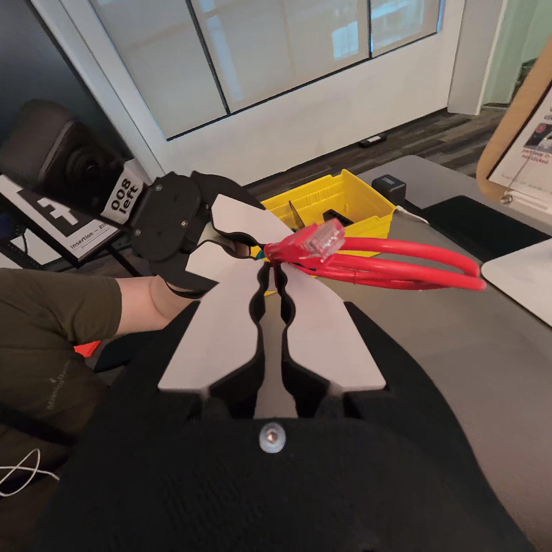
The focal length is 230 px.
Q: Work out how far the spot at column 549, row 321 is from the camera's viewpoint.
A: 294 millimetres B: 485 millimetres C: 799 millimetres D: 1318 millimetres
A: A
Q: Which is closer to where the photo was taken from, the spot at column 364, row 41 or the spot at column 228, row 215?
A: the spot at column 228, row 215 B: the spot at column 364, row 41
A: A
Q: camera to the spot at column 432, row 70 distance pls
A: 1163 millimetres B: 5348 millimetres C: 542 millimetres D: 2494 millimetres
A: D
